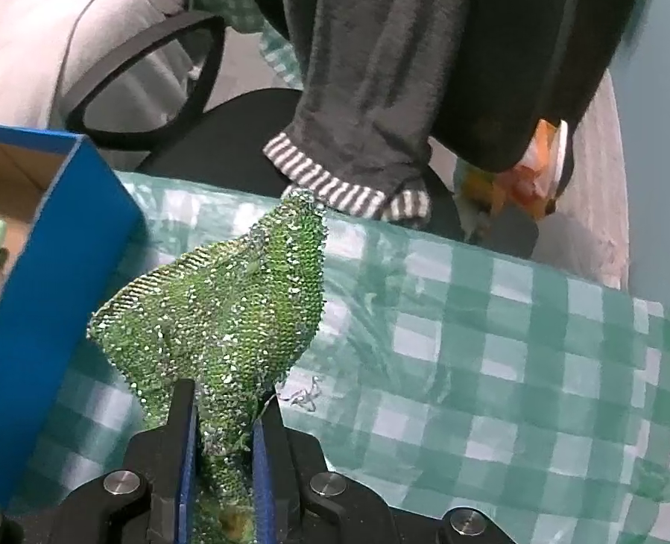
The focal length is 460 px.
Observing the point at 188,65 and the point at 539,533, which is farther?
the point at 188,65

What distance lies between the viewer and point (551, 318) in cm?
32.9

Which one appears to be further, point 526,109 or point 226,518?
point 526,109

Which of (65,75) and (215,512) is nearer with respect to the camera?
(215,512)

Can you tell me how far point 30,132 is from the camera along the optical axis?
0.880ft

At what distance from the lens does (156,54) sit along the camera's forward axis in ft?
3.598

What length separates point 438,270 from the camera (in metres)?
0.344

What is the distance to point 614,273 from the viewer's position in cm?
66.2

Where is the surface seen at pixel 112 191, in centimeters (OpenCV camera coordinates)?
(-16.5, -6.2, 31.3)

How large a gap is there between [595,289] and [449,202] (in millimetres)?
303

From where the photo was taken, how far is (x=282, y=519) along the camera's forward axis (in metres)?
0.071

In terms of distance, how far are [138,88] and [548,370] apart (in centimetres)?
116.0

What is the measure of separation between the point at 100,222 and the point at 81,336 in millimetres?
94

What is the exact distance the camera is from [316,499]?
7.5cm

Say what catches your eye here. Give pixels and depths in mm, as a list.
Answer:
- box (64, 314): 291 mm
- glittery green scouring cloth (235, 306): 115 mm
- green checked table (502, 365): 316 mm

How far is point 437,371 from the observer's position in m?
0.315

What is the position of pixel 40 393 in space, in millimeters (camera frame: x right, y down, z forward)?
(-213, 91, 280)

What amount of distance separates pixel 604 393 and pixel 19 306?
1.383 ft
